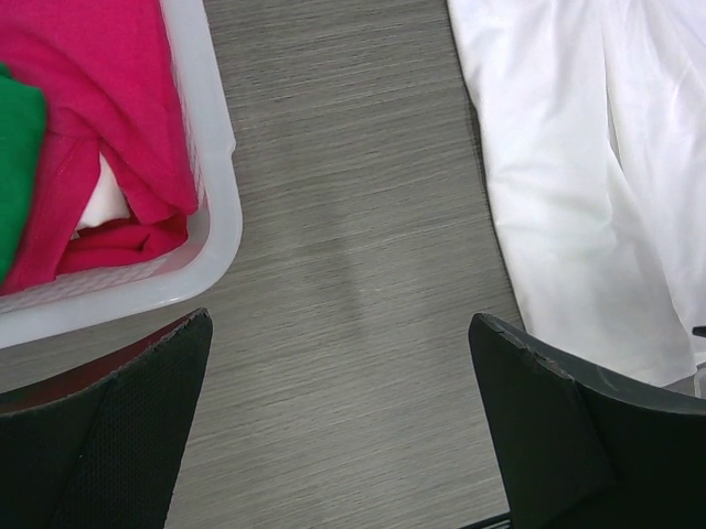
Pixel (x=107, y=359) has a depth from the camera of 4 in.
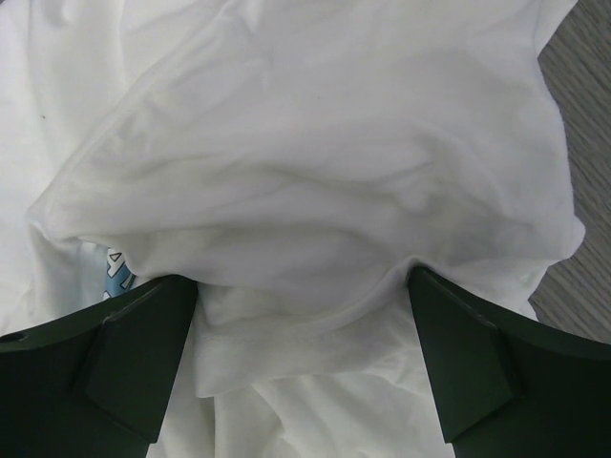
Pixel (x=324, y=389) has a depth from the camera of 6 in.
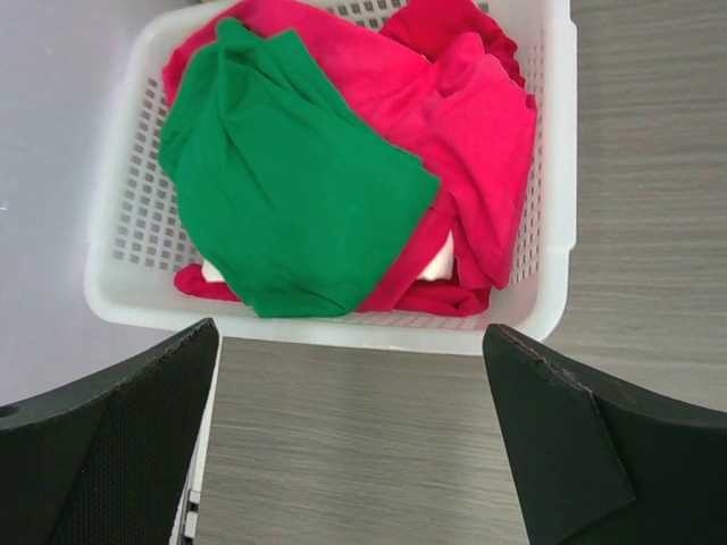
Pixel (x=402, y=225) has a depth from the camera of 11 in.
